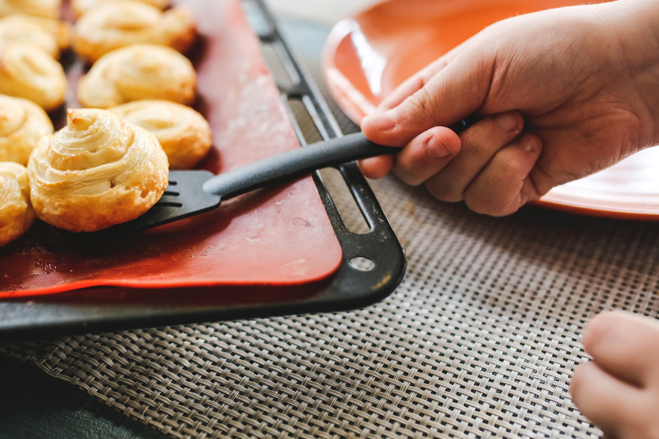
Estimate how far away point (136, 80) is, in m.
0.660
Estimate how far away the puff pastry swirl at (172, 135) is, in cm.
61.7
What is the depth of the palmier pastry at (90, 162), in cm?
56.7
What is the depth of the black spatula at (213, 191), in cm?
57.1
